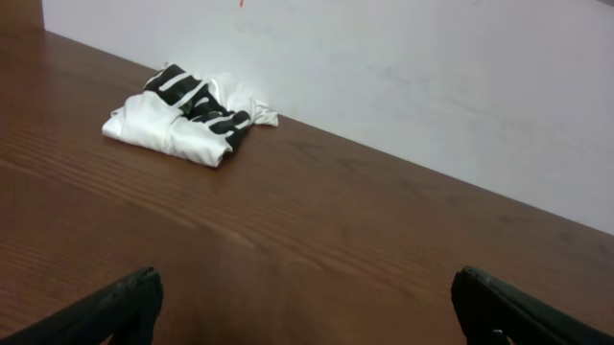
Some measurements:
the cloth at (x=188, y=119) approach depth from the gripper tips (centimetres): 34
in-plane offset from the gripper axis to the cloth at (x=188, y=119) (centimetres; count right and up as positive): -16, -5
